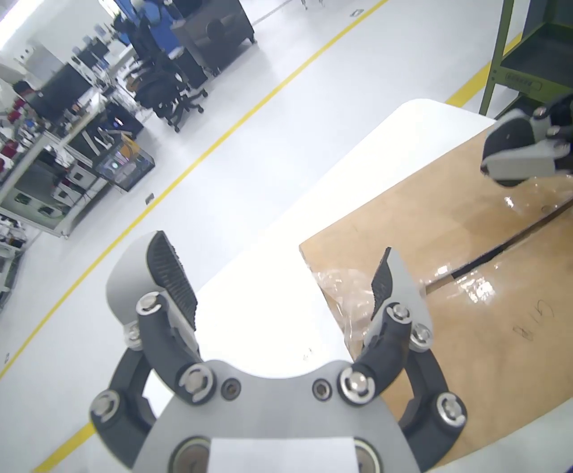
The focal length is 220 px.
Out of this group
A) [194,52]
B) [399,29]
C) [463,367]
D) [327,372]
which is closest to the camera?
[327,372]

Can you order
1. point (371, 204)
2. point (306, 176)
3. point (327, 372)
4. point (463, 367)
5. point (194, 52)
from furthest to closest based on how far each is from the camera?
point (194, 52) → point (306, 176) → point (371, 204) → point (463, 367) → point (327, 372)

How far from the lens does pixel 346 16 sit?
2.160 meters

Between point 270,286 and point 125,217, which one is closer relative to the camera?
point 270,286

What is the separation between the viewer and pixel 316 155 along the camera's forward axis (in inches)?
55.56

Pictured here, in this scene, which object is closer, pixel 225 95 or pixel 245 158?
pixel 245 158

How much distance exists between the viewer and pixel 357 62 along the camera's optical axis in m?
1.678

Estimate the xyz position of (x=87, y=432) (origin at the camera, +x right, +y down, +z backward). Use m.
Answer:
(-1.238, 1.258, -1.218)

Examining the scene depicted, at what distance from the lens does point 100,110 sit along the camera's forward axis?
7.327 feet

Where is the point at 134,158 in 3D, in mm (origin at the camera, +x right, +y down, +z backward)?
(-1586, -883, -2298)

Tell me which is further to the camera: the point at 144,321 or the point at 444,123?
the point at 444,123

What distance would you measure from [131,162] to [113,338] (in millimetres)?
1819

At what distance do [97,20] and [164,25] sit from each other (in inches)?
84.24

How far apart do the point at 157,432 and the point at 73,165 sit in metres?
3.597

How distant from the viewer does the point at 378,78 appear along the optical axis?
4.903 feet

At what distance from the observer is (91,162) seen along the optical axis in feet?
7.951

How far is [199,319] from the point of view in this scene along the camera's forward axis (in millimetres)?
504

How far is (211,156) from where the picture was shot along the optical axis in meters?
1.967

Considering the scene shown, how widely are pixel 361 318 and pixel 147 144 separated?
11.596ft

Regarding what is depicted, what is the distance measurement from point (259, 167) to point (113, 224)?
181.9cm

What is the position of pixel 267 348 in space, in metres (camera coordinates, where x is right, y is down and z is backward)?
(-0.021, 0.212, -0.409)

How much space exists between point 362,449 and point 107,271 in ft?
8.033

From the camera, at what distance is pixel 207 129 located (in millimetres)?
2257
